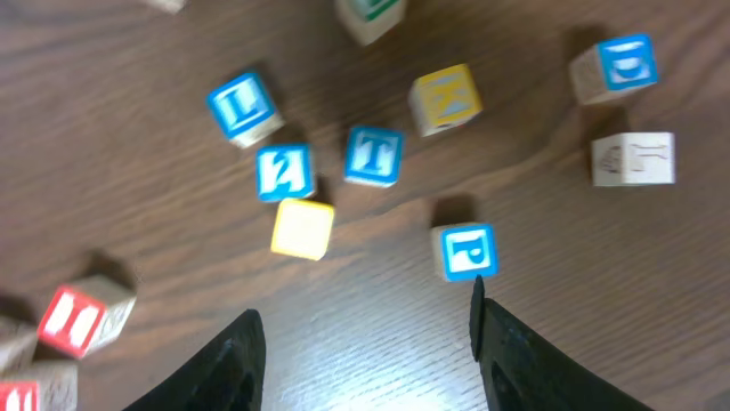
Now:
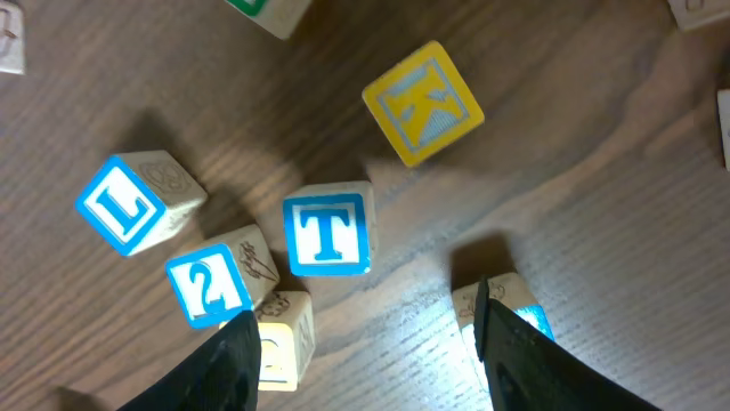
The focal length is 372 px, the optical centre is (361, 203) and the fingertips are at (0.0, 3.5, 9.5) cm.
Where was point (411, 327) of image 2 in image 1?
[398, 249]
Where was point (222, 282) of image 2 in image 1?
[294, 171]
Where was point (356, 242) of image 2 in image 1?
[392, 163]
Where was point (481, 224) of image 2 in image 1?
[459, 186]
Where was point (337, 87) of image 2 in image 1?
[390, 81]
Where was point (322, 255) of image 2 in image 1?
[368, 166]
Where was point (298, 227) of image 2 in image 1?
[357, 146]
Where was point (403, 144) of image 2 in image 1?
[434, 113]
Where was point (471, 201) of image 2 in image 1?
[456, 171]
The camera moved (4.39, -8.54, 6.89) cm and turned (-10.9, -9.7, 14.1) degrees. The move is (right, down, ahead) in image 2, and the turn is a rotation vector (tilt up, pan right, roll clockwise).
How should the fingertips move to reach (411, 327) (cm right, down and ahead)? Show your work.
Same point in image 1: (398, 249)
Lens distortion: small
Without the rotation = (398, 249) rotated by (10.9, 9.7, -14.1) degrees = (464, 160)
Parallax in y = 160 - 327 = -167 px
Pixels from centre = 160 - 203 = -43 px
Depth = (focal length * move down - pixels from centre * move ahead) / parallax = (372 * (-8.54) - (-43) * 6.89) / (-167) = (-3176.88 - (-296.27)) / (-167) = -2880.61 / (-167) = 17.2 cm
Right of the camera = (x - centre x) * depth / focal length = (411 - 361) * 17.2 / 372 = 2.3 cm
Down from the camera = (y - centre y) * depth / focal length = (327 - 203) * 17.2 / 372 = 5.7 cm
From the fingertips = (right, down, depth) - fingertips = (2.3, 5.7, 17.2) - (0.0, 3.5, 9.5) = (2.3, 2.2, 7.7) cm
Is that point where the fingertips would close? no
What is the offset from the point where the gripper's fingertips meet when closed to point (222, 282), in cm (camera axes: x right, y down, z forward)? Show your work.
Same point in image 1: (294, 171)
Lens distortion: small
Without the rotation = (294, 171) rotated by (10.9, 9.7, -14.1) degrees = (342, 109)
Parallax in y = 109 - 282 = -173 px
Pixels from centre = 109 - 203 = -94 px
Depth = (focal length * move down - pixels from centre * move ahead) / parallax = (372 * (-8.54) - (-94) * 6.89) / (-173) = (-3176.88 - (-647.66)) / (-173) = -2529.22 / (-173) = 14.6 cm
Right of the camera = (x - centre x) * depth / focal length = (222 - 361) * 14.6 / 372 = -5.5 cm
Down from the camera = (y - centre y) * depth / focal length = (282 - 203) * 14.6 / 372 = 3.1 cm
From the fingertips = (right, down, depth) - fingertips = (-5.5, 3.1, 14.6) - (0.0, 3.5, 9.5) = (-5.5, -0.4, 5.1) cm
Is that point where the fingertips would close? no
